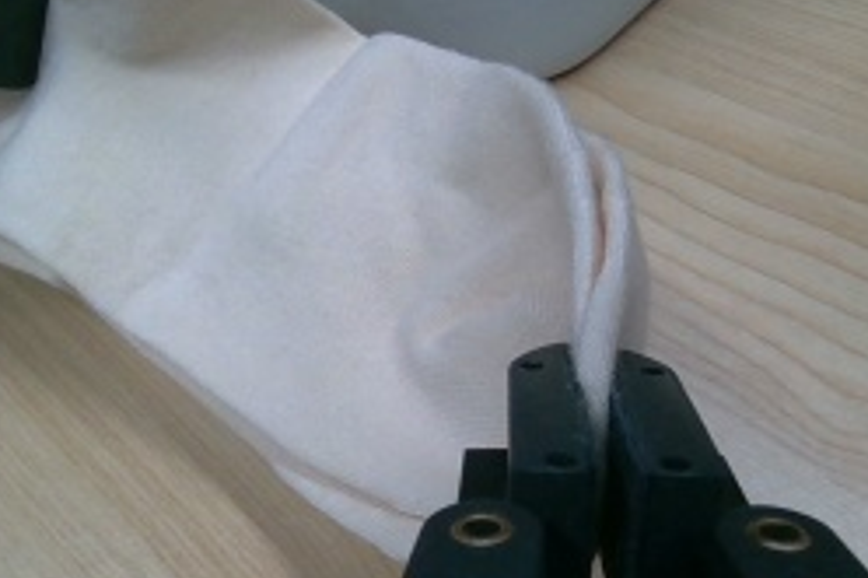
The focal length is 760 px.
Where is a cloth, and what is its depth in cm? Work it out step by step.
Location: (327, 201)
Opposite edges: (170, 369), (413, 43)
Size in pixels = √((413 − 170)² + (369 − 43)²) = 407 px
True size ≈ 7.4 cm
Depth = focal length × true size / size in pixels = 760 × 7.4 / 407 = 13.8 cm
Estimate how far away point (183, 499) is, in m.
0.15
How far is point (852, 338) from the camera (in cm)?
15.7
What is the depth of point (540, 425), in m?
0.08
